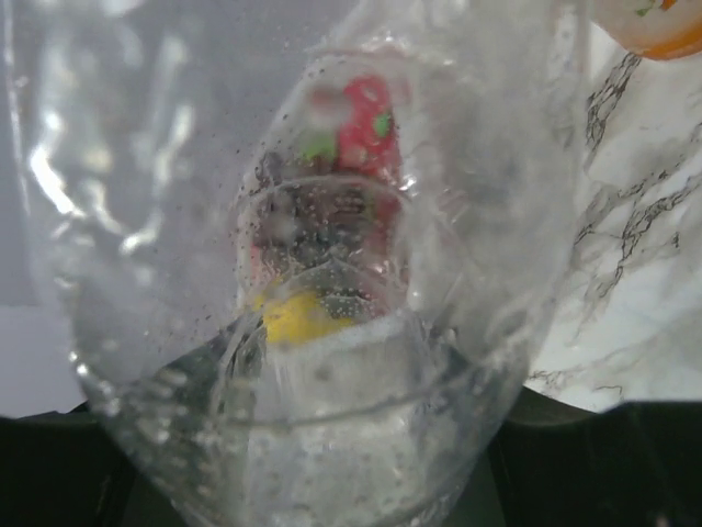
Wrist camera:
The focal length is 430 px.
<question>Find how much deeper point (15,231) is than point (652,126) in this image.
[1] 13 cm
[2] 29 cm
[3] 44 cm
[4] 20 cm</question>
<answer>[2] 29 cm</answer>
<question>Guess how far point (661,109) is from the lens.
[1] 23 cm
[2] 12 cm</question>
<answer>[1] 23 cm</answer>
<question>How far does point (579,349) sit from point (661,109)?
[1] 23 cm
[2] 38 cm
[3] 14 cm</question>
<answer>[3] 14 cm</answer>
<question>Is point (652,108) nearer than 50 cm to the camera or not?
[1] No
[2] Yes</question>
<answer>[2] Yes</answer>
